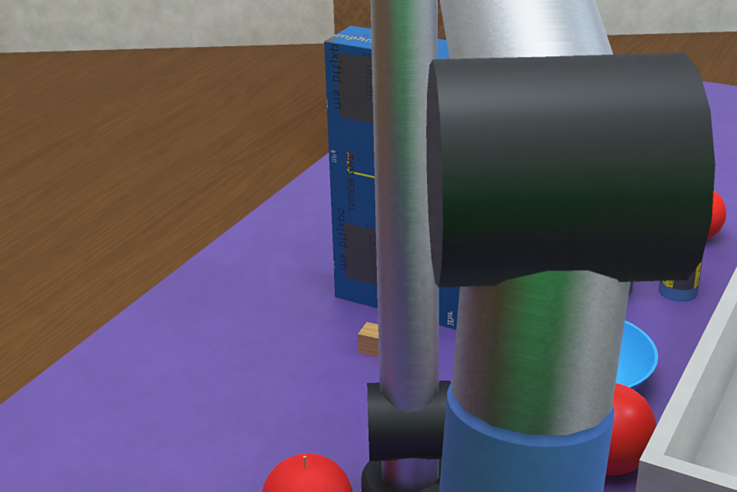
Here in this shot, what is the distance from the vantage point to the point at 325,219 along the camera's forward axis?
4.590 ft

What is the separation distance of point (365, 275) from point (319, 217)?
8.83 inches

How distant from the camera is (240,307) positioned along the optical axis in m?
1.219

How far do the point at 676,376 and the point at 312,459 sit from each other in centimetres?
40.8

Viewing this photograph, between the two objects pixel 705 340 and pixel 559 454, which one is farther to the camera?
pixel 705 340

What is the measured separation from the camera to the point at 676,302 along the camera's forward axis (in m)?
1.210

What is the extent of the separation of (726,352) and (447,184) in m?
0.800

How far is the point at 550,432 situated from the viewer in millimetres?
308

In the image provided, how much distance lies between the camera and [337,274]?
1217 mm

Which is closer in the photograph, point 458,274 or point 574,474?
point 458,274

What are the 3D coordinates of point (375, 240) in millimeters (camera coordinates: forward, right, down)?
(1170, 7, -6)

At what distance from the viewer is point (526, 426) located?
307mm

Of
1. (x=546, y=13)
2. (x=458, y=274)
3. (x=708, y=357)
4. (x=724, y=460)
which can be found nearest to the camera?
(x=458, y=274)

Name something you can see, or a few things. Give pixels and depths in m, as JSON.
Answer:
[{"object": "cube", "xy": [368, 340], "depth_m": 1.125}]

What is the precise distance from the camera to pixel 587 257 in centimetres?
28.4

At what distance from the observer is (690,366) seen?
2.958ft

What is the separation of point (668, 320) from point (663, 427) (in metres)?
0.362

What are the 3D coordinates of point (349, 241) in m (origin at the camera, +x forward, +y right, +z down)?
(1.188, -0.020, -0.005)
